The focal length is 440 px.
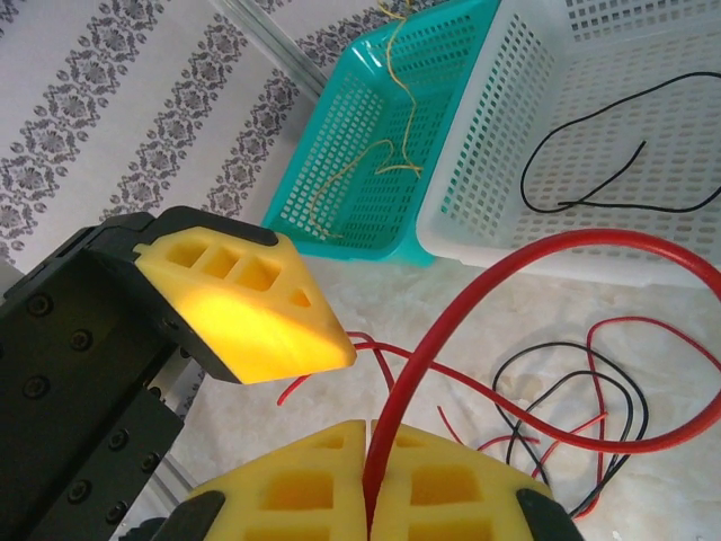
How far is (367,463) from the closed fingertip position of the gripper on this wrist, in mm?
25

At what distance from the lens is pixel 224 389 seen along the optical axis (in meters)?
0.692

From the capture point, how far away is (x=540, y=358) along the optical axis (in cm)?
40.6

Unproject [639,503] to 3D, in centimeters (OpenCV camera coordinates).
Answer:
(20.2, 16.6, 31.9)

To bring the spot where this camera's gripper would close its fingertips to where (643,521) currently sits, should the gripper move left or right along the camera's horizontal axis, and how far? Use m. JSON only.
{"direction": "right", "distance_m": 0.202}

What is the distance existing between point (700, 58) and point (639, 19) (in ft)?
0.258

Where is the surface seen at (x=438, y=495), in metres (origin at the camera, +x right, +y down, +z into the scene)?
(0.013, 0.036, 0.072)

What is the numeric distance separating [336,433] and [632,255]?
388mm

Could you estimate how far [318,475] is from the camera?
0.231ft

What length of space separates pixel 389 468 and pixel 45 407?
10.3 centimetres

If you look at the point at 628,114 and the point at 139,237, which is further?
the point at 628,114

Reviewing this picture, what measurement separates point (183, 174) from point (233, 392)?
1.231 ft

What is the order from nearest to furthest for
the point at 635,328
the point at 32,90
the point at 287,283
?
1. the point at 287,283
2. the point at 635,328
3. the point at 32,90

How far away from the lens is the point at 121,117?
674 mm

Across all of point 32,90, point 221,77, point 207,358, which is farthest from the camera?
point 221,77

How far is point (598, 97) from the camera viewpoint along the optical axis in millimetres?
470

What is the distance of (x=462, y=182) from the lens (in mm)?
447

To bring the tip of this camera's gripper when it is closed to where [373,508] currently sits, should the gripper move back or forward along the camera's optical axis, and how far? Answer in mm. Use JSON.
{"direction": "back", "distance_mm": 30}

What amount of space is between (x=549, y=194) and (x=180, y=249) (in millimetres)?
424

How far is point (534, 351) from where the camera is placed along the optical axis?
413 mm

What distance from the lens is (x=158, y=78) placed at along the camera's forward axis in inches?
27.62

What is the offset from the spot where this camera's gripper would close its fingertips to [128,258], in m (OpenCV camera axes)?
(-0.065, -0.040, 0.029)

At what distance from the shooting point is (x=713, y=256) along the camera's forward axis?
0.346 m

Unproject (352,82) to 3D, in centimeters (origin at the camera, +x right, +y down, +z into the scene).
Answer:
(-1.3, -29.3, 67.4)

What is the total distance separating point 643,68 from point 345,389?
476mm

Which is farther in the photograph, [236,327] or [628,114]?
[628,114]

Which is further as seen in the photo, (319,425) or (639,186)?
(319,425)
